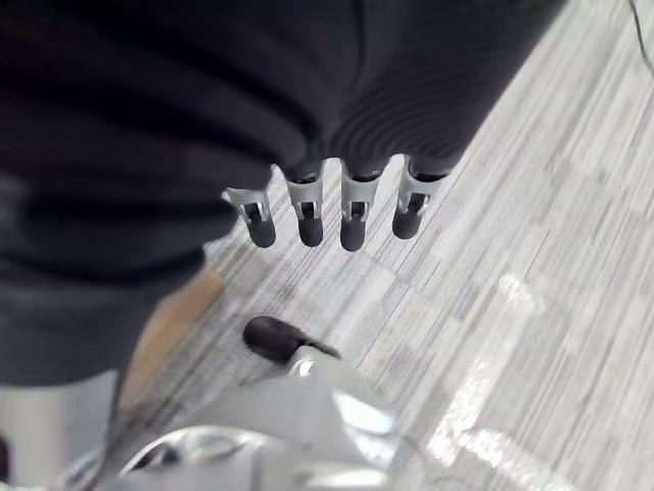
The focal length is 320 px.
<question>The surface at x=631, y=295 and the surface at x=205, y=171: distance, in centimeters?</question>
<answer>95.5 cm.</answer>
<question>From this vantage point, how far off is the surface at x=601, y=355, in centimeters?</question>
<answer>66.8 cm.</answer>
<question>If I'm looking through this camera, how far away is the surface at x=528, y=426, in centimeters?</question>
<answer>63.6 cm.</answer>
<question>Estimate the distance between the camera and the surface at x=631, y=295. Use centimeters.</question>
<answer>69.2 cm.</answer>
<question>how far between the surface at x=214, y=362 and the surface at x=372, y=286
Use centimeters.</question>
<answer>33.5 cm.</answer>
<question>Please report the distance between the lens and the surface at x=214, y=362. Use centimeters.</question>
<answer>59.4 cm.</answer>
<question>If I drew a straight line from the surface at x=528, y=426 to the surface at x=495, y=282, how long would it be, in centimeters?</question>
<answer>28.7 cm.</answer>
